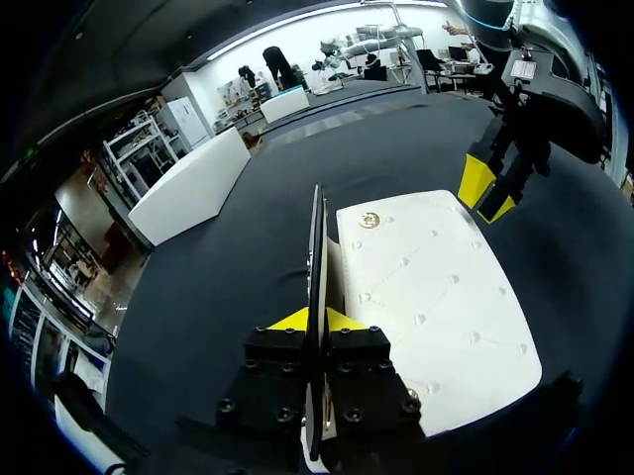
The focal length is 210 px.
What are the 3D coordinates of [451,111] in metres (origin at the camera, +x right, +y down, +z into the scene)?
(0.426, -0.395, 0.474)

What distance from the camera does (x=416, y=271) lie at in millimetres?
140

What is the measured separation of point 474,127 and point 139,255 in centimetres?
434.7

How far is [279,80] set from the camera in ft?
11.769

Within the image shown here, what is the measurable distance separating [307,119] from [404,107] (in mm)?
605

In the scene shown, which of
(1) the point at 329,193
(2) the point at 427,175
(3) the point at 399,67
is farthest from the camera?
(3) the point at 399,67

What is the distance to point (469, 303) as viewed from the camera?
0.368ft

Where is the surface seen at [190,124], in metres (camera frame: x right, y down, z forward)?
(-2.817, -2.506, 3.582)

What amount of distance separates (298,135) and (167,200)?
53.1 cm

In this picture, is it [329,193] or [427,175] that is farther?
[329,193]

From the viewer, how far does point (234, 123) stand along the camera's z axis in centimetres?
454.5

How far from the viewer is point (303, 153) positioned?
22.22 inches

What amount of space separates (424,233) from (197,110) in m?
5.657

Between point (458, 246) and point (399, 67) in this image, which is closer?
point (458, 246)

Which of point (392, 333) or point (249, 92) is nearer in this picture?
point (392, 333)

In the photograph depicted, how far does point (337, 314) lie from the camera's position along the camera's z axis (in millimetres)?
103

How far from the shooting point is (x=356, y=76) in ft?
11.796

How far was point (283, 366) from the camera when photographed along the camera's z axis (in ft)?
0.225

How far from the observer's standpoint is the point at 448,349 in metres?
0.100

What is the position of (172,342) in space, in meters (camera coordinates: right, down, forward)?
(-0.229, 0.170, 0.243)

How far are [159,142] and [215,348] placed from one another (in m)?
4.204

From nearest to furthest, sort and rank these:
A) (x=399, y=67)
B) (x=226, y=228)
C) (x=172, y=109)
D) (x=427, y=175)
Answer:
(x=427, y=175)
(x=226, y=228)
(x=172, y=109)
(x=399, y=67)

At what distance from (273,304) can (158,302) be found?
0.296 metres
